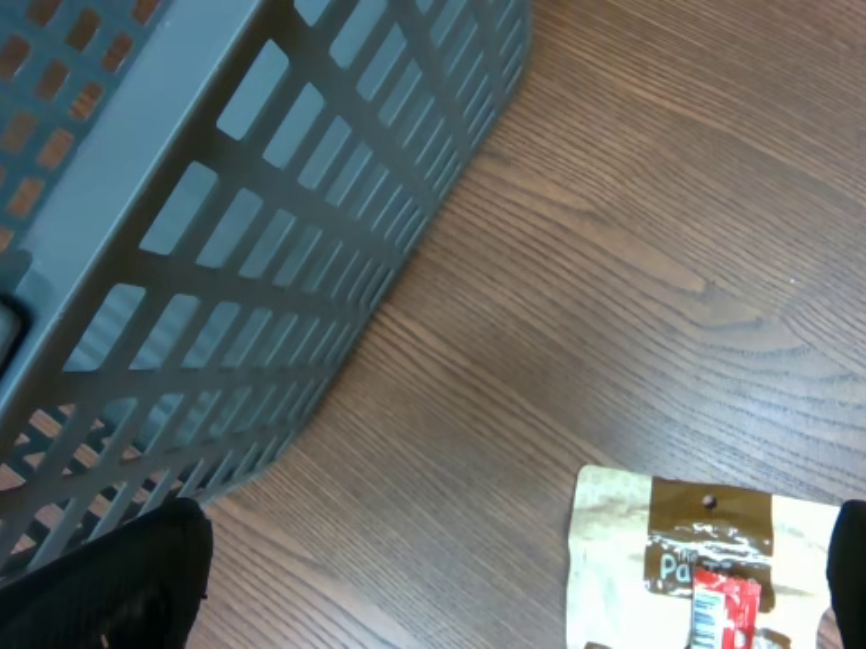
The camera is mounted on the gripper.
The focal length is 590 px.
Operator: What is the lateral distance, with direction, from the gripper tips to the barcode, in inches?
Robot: right: 4.2 inches
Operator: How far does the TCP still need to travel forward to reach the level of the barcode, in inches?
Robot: 5.7 inches
